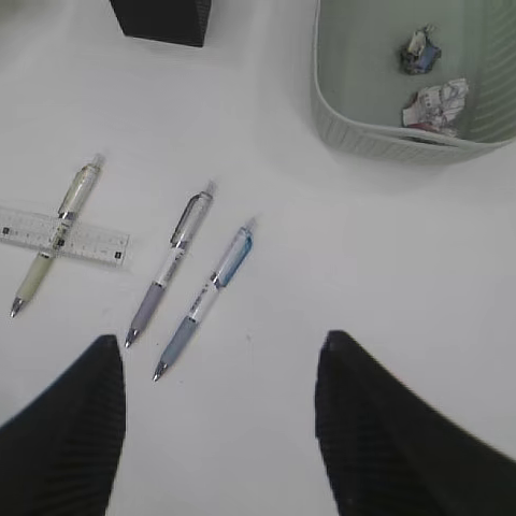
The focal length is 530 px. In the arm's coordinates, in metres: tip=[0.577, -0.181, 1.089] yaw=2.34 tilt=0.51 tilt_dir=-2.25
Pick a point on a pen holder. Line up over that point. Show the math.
Pen holder: pixel (177, 22)
Going straight down, the gripper lands at: (236, 297)
Error right in the image ≈ -0.045 m
Error up in the image ≈ 0.223 m
Image right, in the arm's axes = (cos(yaw), sin(yaw)) = (cos(2.34), sin(2.34)) = (-0.696, 0.718)
Image up, in the arm's axes = (-sin(yaw), cos(yaw)) = (-0.718, -0.696)
Move = error right × image right + error up × image up = -0.045 × (-0.696, 0.718) + 0.223 × (-0.718, -0.696) = (-0.129, -0.188) m
New position = tip + move = (0.577, -0.181) + (-0.129, -0.188) = (0.448, -0.369) m
Distance to move = √((-0.129)² + (-0.188)²) = 0.228 m
Already lined up (within 0.02 m)? 0.228 ≥ 0.02, so no
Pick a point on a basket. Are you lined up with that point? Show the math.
Basket: pixel (495, 42)
Going straight down, the gripper lands at: (236, 297)
Error right in the image ≈ 0.213 m
Error up in the image ≈ 0.206 m
Image right, in the arm's axes = (cos(yaw), sin(yaw)) = (cos(2.34), sin(2.34)) = (-0.696, 0.718)
Image up, in the arm's axes = (-sin(yaw), cos(yaw)) = (-0.718, -0.696)
Move = error right × image right + error up × image up = 0.213 × (-0.696, 0.718) + 0.206 × (-0.718, -0.696) = (-0.296, 0.010) m
New position = tip + move = (0.577, -0.181) + (-0.296, 0.010) = (0.281, -0.171) m
Distance to move = √((-0.296)² + 0.010²) = 0.296 m
Lined up (within 0.02 m)? 0.296 ≥ 0.02, so no
